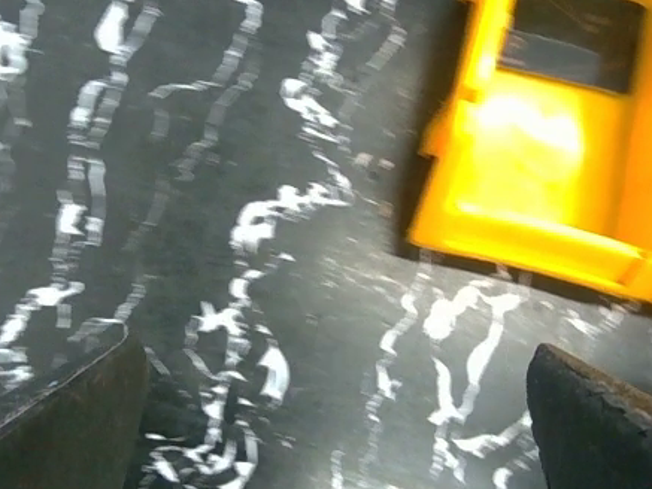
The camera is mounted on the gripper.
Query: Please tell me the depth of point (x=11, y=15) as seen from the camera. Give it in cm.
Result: 33.8 cm
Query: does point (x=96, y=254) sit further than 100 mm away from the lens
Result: yes
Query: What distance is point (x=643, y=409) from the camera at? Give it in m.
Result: 0.097 m
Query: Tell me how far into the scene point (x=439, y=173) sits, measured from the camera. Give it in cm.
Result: 27.7 cm
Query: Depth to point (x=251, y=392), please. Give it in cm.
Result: 31.8 cm
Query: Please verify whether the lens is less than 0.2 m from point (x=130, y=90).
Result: no
